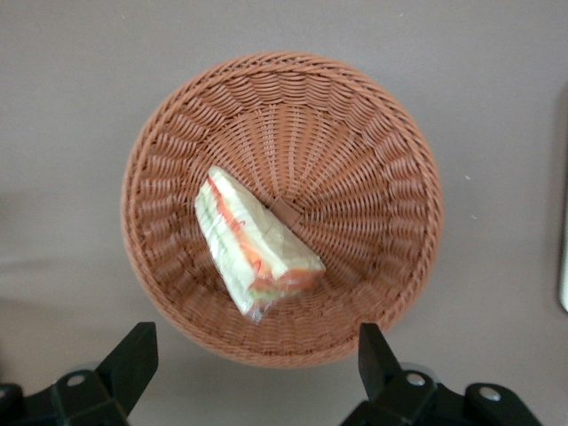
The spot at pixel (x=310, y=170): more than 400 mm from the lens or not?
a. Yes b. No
b
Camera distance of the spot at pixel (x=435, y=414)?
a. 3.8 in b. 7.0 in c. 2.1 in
a
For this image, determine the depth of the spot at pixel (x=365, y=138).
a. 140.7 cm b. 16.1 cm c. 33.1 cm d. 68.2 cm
c
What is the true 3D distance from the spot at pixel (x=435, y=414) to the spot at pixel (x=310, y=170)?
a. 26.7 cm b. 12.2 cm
a
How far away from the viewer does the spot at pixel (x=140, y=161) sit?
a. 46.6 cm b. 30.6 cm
b
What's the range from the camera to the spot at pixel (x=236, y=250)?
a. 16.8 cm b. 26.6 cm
b
